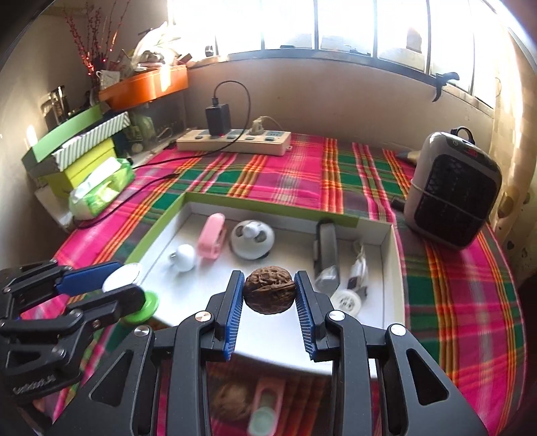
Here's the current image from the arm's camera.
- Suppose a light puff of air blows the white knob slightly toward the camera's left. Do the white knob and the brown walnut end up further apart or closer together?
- Further apart.
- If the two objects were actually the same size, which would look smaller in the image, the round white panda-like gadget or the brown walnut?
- The round white panda-like gadget.
